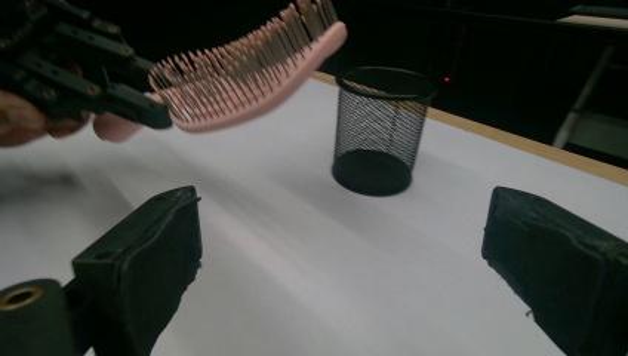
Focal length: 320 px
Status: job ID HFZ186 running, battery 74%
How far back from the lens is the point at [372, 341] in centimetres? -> 18.5 centimetres
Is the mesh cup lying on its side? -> No, the mesh cup is standing upright.
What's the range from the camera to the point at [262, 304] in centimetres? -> 20.3 centimetres
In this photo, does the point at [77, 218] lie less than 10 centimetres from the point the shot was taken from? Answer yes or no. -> no
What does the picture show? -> A black gripper holds a hairbrush above a white table with a mesh cup on it, while another gripper's dark jaws frame the foreground.
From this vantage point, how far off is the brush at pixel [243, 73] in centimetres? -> 18.5 centimetres
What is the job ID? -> The job ID is HFZ186.
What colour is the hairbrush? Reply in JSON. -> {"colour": "pink"}
